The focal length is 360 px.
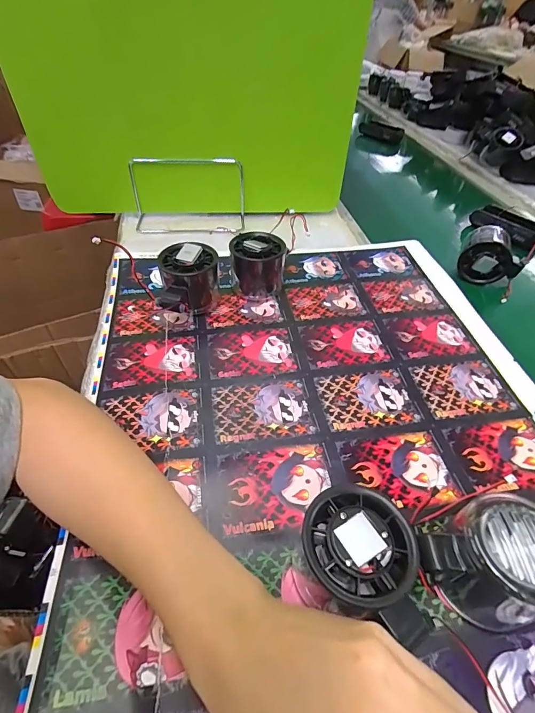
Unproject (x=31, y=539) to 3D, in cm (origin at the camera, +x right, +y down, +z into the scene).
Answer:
(-35.4, 27.5, 54.0)

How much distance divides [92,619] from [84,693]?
3.0 centimetres

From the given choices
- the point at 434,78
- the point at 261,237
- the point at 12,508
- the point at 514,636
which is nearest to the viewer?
the point at 514,636

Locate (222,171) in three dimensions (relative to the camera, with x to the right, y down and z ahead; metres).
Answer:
(-0.062, -0.257, 0.500)

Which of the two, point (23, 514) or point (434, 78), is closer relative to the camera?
point (23, 514)

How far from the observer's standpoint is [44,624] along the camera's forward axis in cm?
19.2

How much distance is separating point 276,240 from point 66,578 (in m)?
0.327

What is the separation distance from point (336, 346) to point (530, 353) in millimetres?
940

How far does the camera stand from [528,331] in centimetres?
101.4

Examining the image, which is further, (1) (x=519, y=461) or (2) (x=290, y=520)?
(1) (x=519, y=461)

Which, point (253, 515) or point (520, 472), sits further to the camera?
point (520, 472)

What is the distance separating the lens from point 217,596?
0.168 metres

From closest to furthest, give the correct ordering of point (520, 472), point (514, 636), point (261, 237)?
point (514, 636), point (520, 472), point (261, 237)

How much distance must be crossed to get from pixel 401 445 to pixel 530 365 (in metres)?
0.961

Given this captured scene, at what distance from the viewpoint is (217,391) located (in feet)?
1.015

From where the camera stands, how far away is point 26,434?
0.719ft

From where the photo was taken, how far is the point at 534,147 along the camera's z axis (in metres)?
0.675

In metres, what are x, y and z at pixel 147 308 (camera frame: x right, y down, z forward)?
(-0.127, -0.051, 0.382)

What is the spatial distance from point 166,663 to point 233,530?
0.073 m

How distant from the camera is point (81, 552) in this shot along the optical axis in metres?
0.219

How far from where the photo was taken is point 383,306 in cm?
39.5

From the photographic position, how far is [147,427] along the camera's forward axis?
282 mm

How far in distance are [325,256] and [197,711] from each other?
0.428 meters
